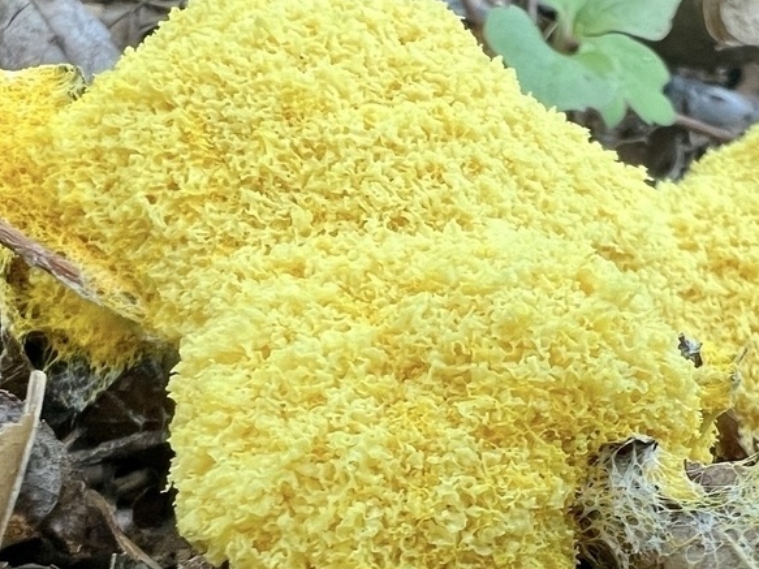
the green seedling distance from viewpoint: 22.5 centimeters.
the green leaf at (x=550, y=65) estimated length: 2.4 centimeters.
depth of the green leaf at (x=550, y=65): 20.4 centimeters.
